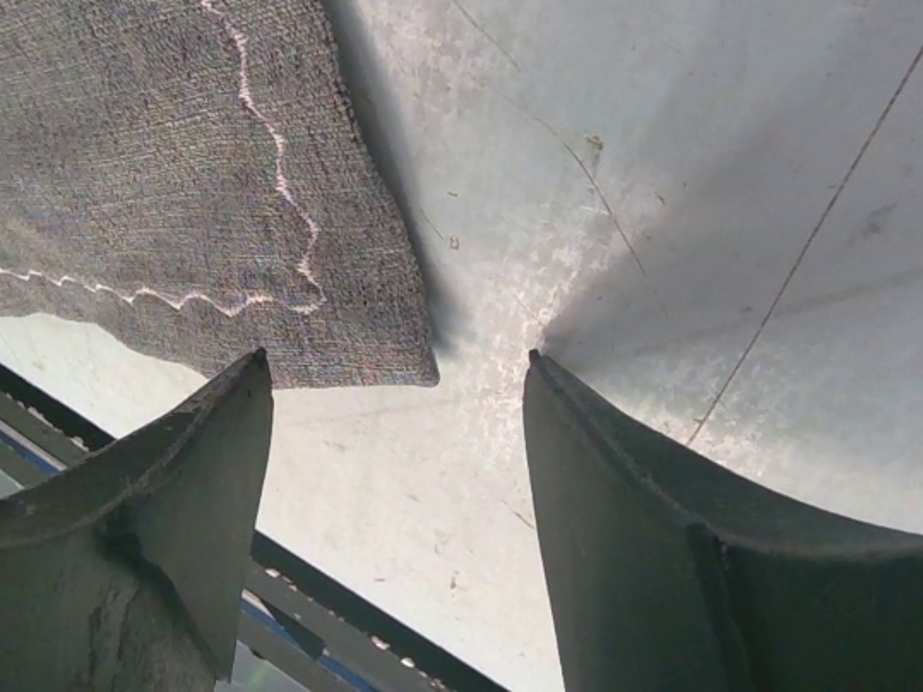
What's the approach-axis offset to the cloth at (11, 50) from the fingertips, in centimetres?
6.4 centimetres.
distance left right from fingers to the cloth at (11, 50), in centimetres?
8.7 centimetres left.
